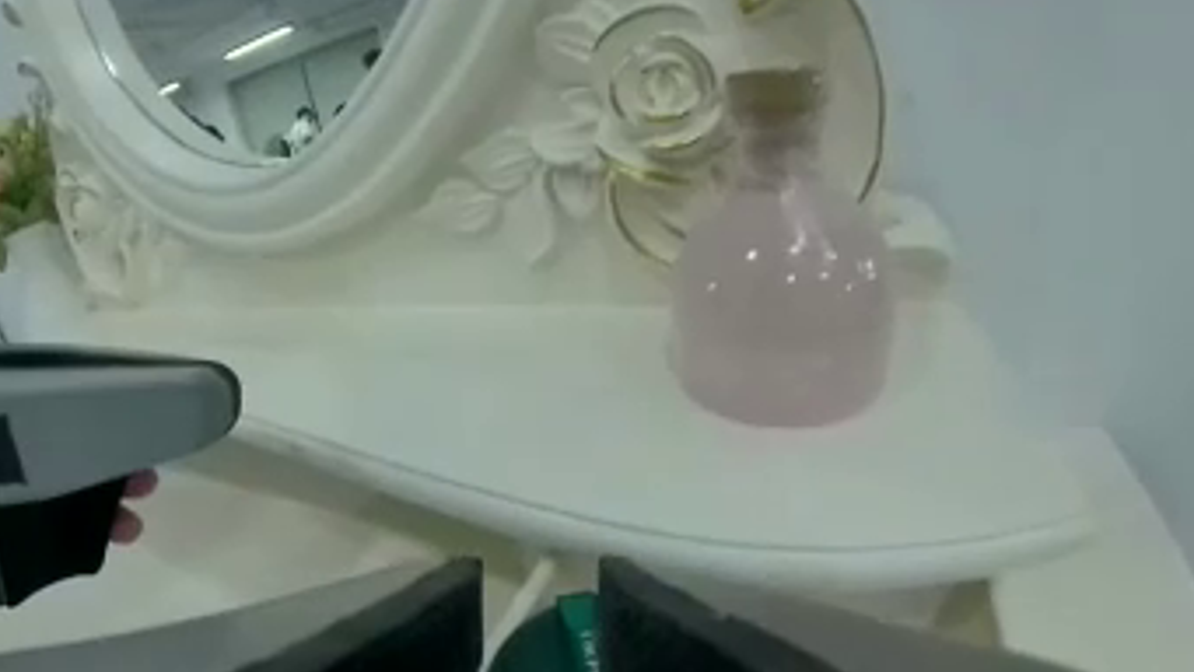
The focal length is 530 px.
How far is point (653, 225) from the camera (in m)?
0.22
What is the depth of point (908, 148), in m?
0.19
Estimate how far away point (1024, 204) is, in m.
0.18
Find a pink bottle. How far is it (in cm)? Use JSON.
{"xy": [786, 295], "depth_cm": 14.4}
